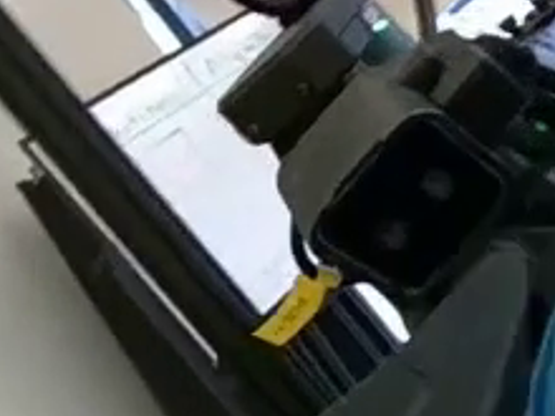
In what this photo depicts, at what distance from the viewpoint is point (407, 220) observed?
228mm

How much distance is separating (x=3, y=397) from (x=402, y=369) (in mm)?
2920

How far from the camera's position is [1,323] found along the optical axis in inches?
116.04

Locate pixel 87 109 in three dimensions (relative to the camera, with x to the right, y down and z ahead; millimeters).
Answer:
(-130, -72, 634)

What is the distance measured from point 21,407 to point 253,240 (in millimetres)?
849

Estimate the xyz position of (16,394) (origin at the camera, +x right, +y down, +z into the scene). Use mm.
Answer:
(-767, 567, 2848)

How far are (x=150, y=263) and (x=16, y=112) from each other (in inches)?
5.52

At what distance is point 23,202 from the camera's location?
3.252 meters

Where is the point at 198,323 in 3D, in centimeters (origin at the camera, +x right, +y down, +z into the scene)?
(-5.2, 8.3, 63.3)

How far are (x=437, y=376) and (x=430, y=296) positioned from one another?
0.168m

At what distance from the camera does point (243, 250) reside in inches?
111.33

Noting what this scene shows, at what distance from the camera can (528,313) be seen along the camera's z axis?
8.8cm

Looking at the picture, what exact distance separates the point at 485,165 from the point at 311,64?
76mm

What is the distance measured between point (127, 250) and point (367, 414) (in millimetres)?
580

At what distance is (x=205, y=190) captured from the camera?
2833 millimetres

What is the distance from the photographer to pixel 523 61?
0.973 feet

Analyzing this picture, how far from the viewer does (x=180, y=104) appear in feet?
9.452

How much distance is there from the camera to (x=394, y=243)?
0.756 feet
